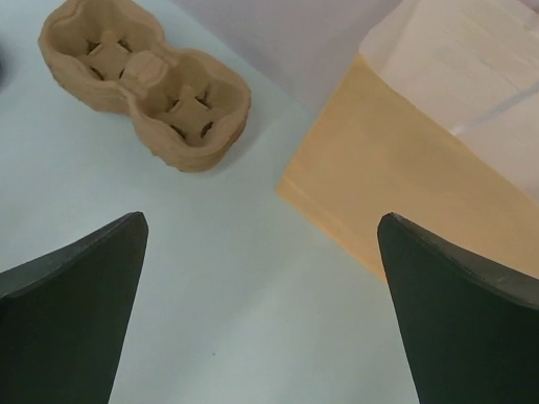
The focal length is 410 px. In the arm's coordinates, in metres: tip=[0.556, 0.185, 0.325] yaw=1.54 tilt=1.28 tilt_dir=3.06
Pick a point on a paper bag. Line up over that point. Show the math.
Paper bag: pixel (509, 131)
Going straight down, the gripper lands at: (218, 300)
Gap right in the picture ≈ 0.228 m
Gap up in the picture ≈ 0.121 m
Picture right, in the arm's axes = (cos(yaw), sin(yaw)) = (cos(1.54), sin(1.54)) = (0.031, 1.000)
Picture up, in the arm's axes = (-sin(yaw), cos(yaw)) = (-1.000, 0.031)
Move = gap right × picture right + gap up × picture up = 0.228 × (0.031, 1.000) + 0.121 × (-1.000, 0.031) = (-0.114, 0.232) m
Target = tip + move = (0.556, 0.185) + (-0.114, 0.232) = (0.442, 0.417) m
Distance to move = √((-0.114)² + 0.232²) = 0.258 m
Lined up before moving (within 0.02 m)? 0.258 ≥ 0.02, so no
